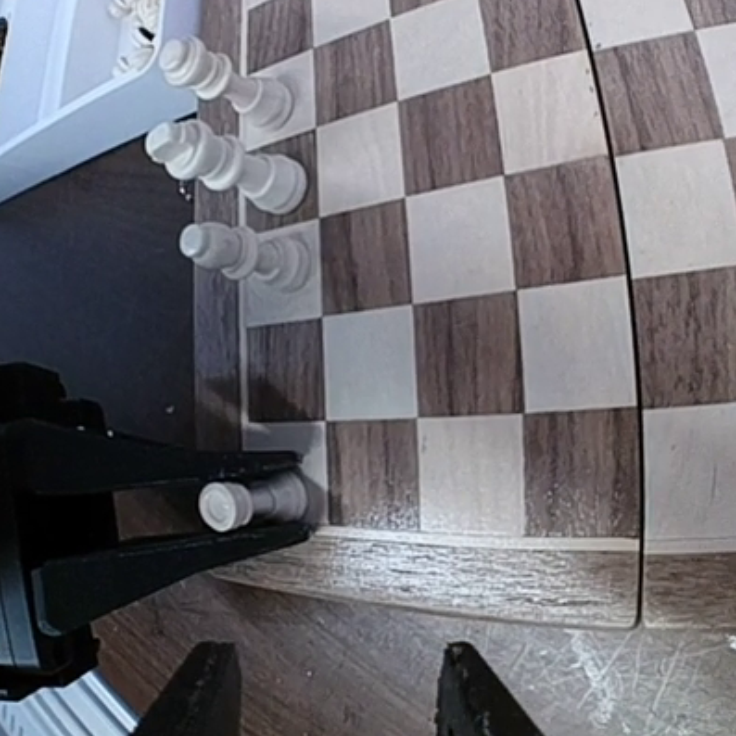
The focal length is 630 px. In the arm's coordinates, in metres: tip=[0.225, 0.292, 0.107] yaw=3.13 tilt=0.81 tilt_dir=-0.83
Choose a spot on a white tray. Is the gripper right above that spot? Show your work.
White tray: pixel (60, 106)
Spot straight below the gripper: (492, 580)
Offset right in the picture ≈ -0.193 m
Offset up in the picture ≈ 0.193 m
Picture right, in the arm's axes = (cos(yaw), sin(yaw)) = (cos(3.13), sin(3.13)) = (-1.000, 0.012)
Picture up, in the arm's axes = (-sin(yaw), cos(yaw)) = (-0.012, -1.000)
Move = offset right × picture right + offset up × picture up = -0.193 × (-1.000, 0.012) + 0.193 × (-0.012, -1.000) = (0.191, -0.195) m
Goal = tip + move = (0.225, 0.292) + (0.191, -0.195) = (0.416, 0.097) m
Length of the move = √(0.191² + (-0.195)²) = 0.273 m
Lined up (within 0.02 m)? 0.273 ≥ 0.02, so no
